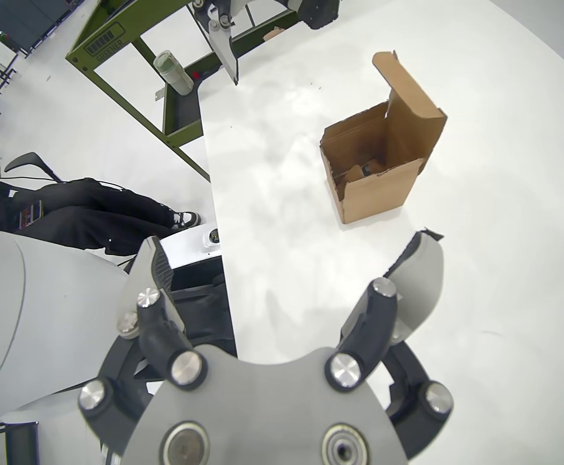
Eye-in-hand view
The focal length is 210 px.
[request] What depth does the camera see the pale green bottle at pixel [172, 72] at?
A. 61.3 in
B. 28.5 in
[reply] B. 28.5 in
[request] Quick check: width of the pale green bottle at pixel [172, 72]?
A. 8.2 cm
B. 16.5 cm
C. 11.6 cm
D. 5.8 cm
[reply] A. 8.2 cm
